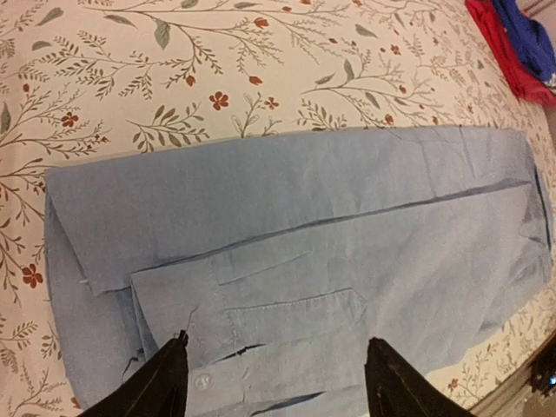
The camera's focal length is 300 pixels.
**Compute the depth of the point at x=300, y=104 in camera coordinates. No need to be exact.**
It's 26 cm away.

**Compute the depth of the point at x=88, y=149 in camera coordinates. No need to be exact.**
It's 20 cm away.

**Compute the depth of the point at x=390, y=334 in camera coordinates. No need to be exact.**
It's 23 cm away.

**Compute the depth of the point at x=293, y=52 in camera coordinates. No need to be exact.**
It's 26 cm away.

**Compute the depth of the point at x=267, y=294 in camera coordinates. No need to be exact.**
It's 22 cm away.

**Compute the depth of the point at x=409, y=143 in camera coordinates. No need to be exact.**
It's 27 cm away.

